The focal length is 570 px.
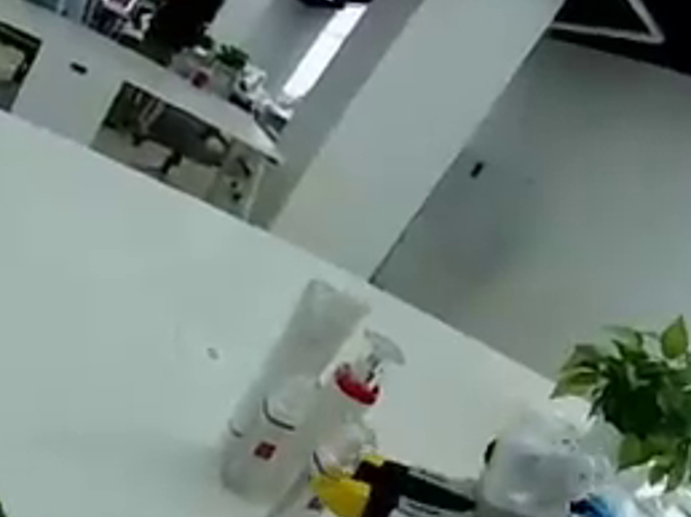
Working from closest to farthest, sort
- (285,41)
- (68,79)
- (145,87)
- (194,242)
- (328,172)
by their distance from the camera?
(194,242)
(68,79)
(145,87)
(328,172)
(285,41)

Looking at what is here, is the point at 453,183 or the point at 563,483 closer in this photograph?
the point at 563,483

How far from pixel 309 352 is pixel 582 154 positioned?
3188mm

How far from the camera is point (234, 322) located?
738 mm

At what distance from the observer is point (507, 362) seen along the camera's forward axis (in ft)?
5.026

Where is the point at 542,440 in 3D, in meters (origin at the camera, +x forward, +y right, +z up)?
(0.361, 0.138, -0.123)

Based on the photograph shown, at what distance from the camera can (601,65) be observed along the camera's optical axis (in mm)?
3350

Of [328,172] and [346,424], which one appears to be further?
[328,172]

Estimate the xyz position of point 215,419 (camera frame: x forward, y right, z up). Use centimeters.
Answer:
(52.0, -12.5, -15.4)

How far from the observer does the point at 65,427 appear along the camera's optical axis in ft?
1.262

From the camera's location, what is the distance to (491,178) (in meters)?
3.686

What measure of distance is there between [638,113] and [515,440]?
322.4 centimetres

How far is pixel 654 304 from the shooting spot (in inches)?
97.15

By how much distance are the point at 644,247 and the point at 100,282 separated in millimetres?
2719

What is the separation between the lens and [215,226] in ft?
3.468

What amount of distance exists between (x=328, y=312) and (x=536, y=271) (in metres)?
2.880

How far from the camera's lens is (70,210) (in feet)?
2.392

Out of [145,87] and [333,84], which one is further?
[333,84]

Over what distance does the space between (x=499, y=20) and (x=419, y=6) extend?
18.66 inches

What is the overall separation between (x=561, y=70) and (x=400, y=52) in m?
1.526

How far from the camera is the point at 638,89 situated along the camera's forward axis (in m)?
3.038

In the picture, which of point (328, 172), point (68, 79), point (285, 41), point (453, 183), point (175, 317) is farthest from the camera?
point (285, 41)

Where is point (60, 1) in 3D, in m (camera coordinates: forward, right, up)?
(2.721, -1.603, 1.523)
